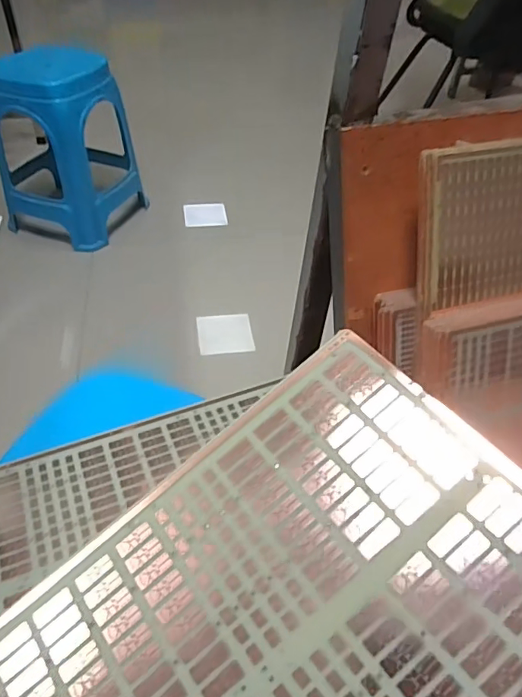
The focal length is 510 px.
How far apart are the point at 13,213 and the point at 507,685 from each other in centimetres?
172.0

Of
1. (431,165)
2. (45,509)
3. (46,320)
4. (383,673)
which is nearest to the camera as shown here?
(383,673)

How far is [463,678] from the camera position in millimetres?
247

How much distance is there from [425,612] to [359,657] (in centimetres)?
4.1

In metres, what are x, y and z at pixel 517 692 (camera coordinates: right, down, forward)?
(0.119, 0.160, 0.240)

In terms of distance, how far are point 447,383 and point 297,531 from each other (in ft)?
1.158

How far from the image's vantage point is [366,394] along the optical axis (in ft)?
1.072

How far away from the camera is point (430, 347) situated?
0.573m

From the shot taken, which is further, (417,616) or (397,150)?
(397,150)

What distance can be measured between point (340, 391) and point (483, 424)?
0.357 m

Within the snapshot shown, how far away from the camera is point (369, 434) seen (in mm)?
314

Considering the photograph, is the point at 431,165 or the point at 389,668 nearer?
the point at 389,668

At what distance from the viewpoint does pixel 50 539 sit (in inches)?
16.88

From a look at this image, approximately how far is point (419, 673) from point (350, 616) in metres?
0.040

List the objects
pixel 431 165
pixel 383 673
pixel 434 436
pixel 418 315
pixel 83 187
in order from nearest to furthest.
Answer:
pixel 383 673 → pixel 434 436 → pixel 431 165 → pixel 418 315 → pixel 83 187

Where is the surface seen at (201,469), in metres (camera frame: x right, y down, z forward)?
(-0.039, 0.079, 0.330)

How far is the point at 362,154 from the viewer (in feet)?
1.861

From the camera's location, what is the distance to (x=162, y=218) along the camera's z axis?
161.9 cm

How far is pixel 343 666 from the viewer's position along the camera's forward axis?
25.7 cm

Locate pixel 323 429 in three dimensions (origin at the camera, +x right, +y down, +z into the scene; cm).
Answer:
(3.9, 5.1, 32.1)

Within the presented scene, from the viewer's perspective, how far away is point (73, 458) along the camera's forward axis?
1.598 feet

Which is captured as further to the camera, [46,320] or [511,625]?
[46,320]

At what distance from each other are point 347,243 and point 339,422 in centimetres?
32.8
